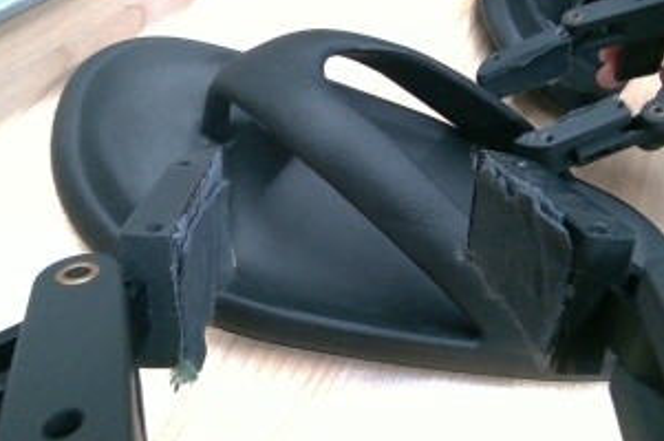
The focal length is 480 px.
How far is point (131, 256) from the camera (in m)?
0.072
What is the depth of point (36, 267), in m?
0.162
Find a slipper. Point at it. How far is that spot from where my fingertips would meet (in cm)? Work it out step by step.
Where the fingertips would meet: pixel (345, 187), depth ≈ 11.2 cm
Slipper: pixel (345, 170), depth ≈ 14.9 cm
Ahead = object depth − fingertip depth = 14.9 − 11.2 = 3.7 cm
Right of the fingertips ≈ 0.3 cm
Down from the fingertips ≈ -0.4 cm
Distance = √(ahead² + right² + down²) = √(3.7² + 0.3² + (-0.4)²) = 3.7 cm
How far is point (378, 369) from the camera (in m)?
0.184
